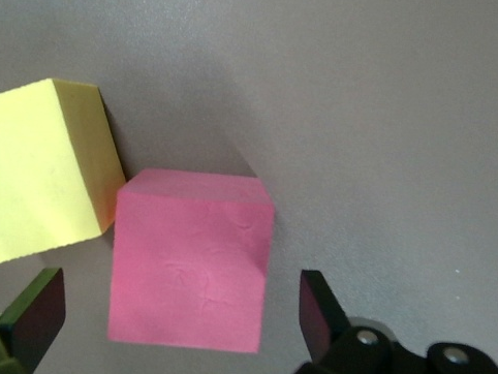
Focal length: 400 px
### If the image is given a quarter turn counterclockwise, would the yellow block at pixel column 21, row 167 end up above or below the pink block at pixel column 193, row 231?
below

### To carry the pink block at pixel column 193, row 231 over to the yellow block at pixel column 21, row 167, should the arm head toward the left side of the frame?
yes

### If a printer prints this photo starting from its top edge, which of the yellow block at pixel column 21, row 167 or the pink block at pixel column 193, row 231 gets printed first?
the yellow block

